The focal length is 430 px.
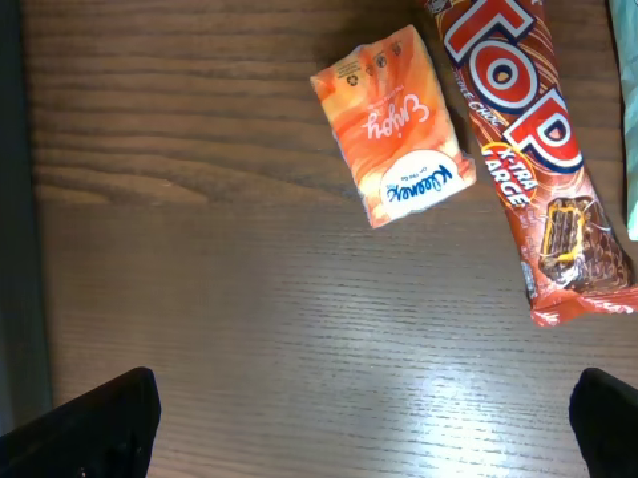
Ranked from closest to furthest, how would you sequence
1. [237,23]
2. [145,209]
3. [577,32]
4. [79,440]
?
[79,440], [577,32], [237,23], [145,209]

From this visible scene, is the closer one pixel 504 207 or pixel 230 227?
pixel 504 207

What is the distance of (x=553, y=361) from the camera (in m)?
0.213

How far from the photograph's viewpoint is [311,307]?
0.238 meters

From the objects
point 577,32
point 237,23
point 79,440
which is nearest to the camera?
point 79,440

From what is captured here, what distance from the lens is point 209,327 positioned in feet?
0.839

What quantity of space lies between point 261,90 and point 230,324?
129 mm

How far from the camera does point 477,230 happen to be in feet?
0.688

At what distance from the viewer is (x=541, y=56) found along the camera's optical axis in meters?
0.169

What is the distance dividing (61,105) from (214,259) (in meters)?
0.118

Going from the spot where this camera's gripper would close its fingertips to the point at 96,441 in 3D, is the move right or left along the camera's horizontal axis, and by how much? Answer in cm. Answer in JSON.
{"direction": "left", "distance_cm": 4.8}

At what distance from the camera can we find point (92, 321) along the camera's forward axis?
0.897ft

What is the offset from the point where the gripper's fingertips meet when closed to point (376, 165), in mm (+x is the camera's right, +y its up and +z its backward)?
(16, 66, -92)

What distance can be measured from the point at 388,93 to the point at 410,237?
0.242ft

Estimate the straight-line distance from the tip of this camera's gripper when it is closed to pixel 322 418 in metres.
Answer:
0.171

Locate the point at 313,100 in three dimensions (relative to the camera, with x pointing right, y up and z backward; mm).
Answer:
(-3, 69, -217)

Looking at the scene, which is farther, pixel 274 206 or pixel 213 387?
pixel 213 387

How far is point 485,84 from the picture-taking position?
179 mm

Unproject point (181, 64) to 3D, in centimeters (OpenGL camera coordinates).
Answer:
(-7.0, 9.0, -22.9)

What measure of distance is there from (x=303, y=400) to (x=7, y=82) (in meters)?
0.230

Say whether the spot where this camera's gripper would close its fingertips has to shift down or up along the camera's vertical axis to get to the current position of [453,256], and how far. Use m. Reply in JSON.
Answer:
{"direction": "up", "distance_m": 0.025}

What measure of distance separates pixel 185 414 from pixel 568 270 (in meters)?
0.232

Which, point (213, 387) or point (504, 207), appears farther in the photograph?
point (213, 387)

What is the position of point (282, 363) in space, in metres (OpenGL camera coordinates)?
(-0.020, -0.071, -0.249)

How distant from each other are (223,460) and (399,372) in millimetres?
126

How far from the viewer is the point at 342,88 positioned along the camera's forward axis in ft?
0.614

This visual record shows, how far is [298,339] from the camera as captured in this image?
244 mm
